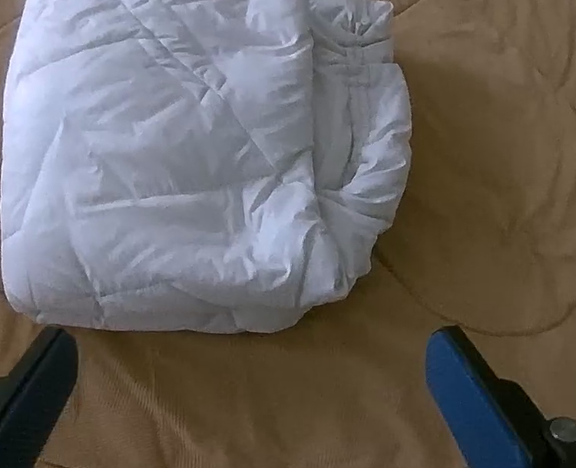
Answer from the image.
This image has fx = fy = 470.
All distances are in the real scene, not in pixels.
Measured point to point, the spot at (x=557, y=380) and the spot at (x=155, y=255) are 37.6 centimeters apart.
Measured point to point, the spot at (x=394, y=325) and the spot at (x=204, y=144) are 21.6 centimeters apart.
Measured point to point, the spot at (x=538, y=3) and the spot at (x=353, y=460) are 58.5 centimeters apart.
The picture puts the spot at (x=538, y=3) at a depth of 51.4 centimeters.
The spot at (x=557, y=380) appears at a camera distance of 38.3 centimeters.
